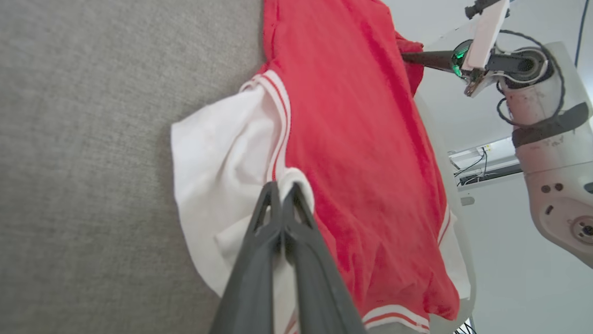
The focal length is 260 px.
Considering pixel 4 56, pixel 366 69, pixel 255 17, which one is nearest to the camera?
pixel 4 56

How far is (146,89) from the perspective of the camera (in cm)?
11.1

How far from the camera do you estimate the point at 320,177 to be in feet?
0.586

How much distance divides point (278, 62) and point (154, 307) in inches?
5.67

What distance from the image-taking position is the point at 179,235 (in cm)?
11.5

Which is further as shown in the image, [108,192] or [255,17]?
[255,17]

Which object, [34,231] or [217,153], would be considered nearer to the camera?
[34,231]

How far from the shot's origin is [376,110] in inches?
10.53

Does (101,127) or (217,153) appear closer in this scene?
(101,127)

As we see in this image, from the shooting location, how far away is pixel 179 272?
11.5cm

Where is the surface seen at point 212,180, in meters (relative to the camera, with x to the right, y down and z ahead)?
(-0.038, 0.006, 0.119)

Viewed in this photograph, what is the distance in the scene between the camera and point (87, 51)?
0.097m

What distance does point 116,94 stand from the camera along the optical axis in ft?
0.337

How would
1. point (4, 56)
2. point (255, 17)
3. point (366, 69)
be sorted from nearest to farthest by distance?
point (4, 56), point (255, 17), point (366, 69)

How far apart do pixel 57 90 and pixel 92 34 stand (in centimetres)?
2.9

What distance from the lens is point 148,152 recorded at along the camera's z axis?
109 mm

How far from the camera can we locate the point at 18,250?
7.9cm

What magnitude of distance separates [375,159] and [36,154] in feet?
0.730

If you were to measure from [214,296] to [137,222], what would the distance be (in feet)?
0.164

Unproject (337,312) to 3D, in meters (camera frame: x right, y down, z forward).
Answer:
(0.009, 0.031, 0.058)

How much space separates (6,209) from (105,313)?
0.049 m

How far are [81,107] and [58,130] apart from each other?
1.2cm

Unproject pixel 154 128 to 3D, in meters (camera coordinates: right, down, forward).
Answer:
(-0.062, -0.017, 0.112)
